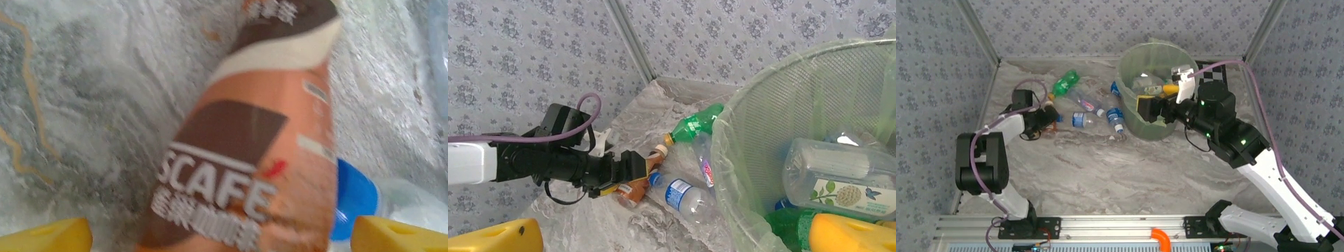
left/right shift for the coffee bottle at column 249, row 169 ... right 0.3 inches
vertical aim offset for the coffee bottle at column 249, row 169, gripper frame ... up 1.2 inches
